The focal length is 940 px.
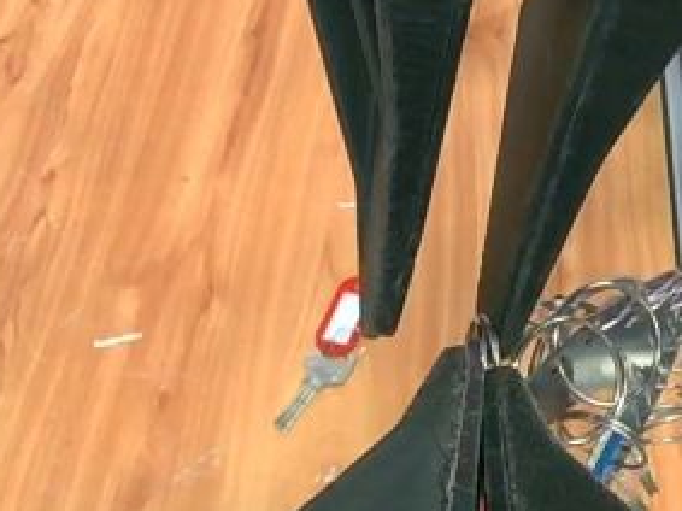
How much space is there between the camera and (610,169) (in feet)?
1.67

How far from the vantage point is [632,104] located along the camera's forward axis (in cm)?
13.8

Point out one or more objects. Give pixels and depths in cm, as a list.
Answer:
- red tag (331,326): 49.1 cm

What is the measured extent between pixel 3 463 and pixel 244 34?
0.30 meters

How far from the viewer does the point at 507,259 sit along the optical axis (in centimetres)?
15.7

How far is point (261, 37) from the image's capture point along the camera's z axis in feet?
2.07

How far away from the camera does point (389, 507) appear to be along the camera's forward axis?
0.280ft

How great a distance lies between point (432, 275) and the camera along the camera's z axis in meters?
0.50

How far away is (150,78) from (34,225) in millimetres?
122

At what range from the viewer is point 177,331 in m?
0.51

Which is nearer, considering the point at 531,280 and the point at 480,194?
the point at 531,280

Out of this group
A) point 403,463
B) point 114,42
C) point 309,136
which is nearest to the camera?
point 403,463

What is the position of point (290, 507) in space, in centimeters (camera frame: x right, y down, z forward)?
(-2.2, 11.7, 44.4)

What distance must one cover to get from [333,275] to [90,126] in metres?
0.20

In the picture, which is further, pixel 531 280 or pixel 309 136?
pixel 309 136

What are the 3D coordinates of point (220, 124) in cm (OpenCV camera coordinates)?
(-7.2, -8.0, 59.4)

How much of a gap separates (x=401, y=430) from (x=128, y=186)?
0.49m

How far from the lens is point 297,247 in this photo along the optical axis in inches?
20.77
